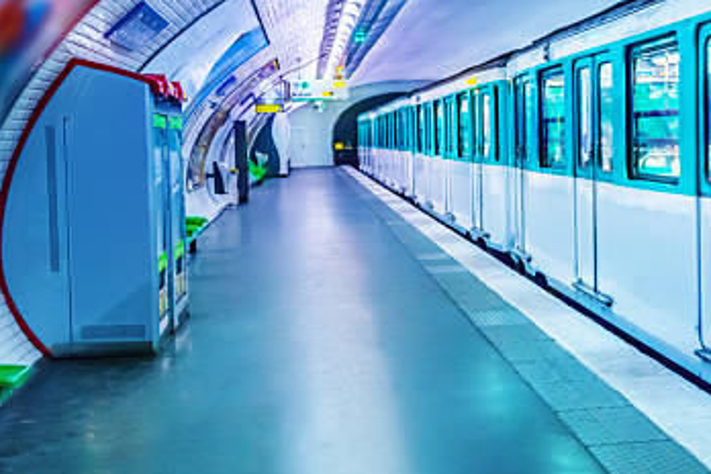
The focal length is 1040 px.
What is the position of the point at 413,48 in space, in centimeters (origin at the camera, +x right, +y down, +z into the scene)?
(82, -264, 1463)

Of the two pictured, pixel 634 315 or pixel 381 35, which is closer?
pixel 634 315

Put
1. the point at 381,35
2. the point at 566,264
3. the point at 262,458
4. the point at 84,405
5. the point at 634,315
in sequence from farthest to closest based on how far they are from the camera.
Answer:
1. the point at 381,35
2. the point at 566,264
3. the point at 634,315
4. the point at 84,405
5. the point at 262,458

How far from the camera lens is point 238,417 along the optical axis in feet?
17.7

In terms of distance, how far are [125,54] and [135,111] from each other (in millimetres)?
2090

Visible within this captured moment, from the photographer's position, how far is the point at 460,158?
15.6 m

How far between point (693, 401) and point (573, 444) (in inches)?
40.6

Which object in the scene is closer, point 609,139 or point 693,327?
point 693,327

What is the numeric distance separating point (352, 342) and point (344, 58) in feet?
36.1

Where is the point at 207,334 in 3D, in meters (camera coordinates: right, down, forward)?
(-1.08, 0.72, 7.83)

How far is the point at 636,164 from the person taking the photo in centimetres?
717

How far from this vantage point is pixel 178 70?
11.3m

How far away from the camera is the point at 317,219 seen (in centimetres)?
1858

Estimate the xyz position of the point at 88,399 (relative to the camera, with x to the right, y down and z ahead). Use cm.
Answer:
(-147, 90, 596)

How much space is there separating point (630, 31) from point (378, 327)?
2.81m

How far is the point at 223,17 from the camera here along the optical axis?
10.6 m

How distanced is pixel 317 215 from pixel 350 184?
13.3 meters

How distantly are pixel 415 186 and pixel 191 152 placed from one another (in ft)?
16.4

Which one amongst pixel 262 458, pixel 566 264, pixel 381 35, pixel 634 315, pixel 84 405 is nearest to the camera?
pixel 262 458

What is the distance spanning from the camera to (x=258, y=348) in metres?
7.22

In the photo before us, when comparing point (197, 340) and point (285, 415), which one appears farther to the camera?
point (197, 340)

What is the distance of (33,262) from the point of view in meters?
7.10

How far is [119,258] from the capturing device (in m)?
7.15
